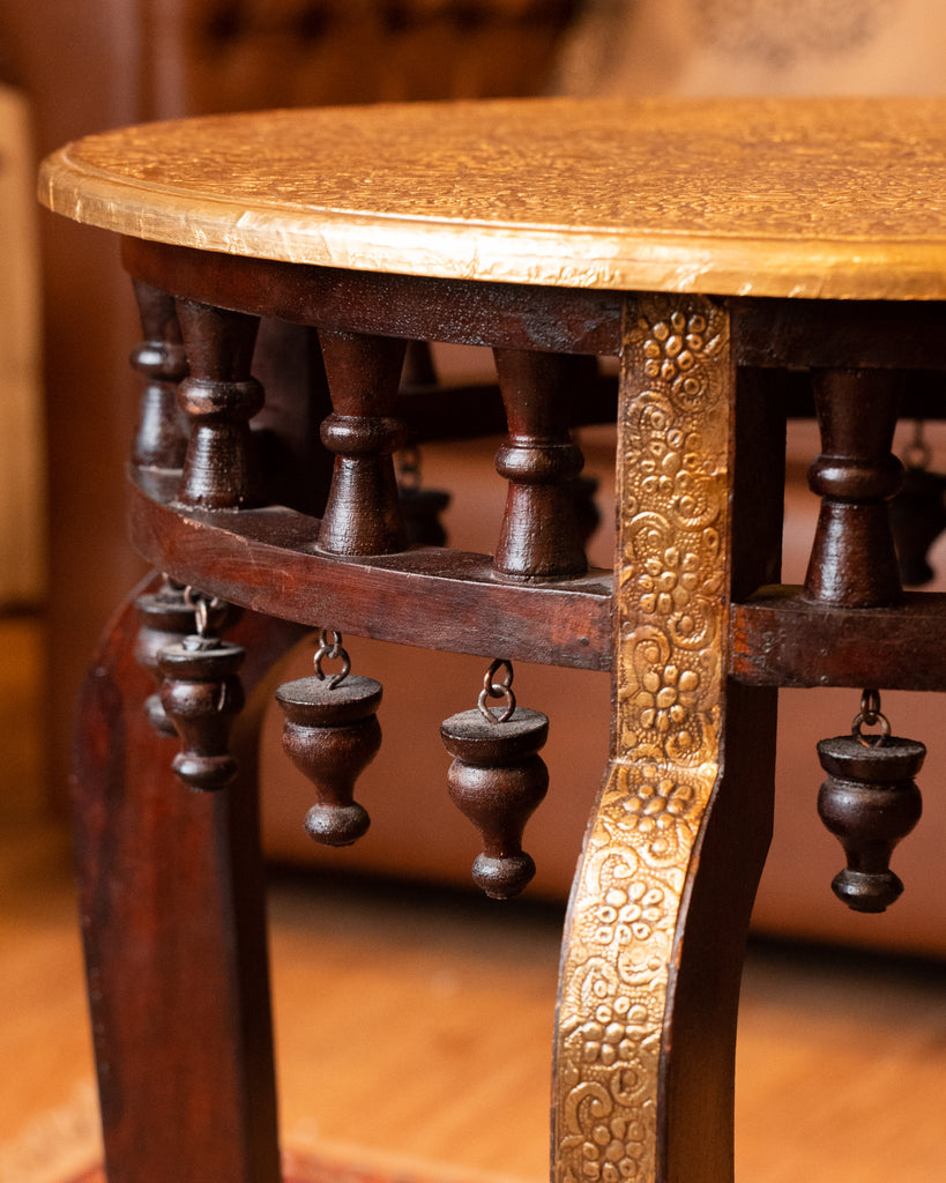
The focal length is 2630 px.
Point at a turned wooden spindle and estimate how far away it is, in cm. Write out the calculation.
Pixel: (855, 490)
Opposite edges: (853, 605), (857, 370)
Size in pixels = √((857 - 853)² + (605 - 370)²) = 235 px
True size ≈ 5.9 cm
Distance from the camera = focal length × true size / size in pixels = 2630 × 5.9 / 235 = 66.0 cm
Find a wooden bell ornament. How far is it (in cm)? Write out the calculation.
Pixel: (497, 781)
Opposite edges: (494, 662), (504, 897)
Size in pixels = √((504 - 494)² + (897 - 662)²) = 235 px
True size ≈ 6.3 cm
Distance from the camera = focal length × true size / size in pixels = 2630 × 6.3 / 235 = 70.5 cm
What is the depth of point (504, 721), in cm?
70.6
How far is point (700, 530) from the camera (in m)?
0.67
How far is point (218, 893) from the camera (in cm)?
92.5
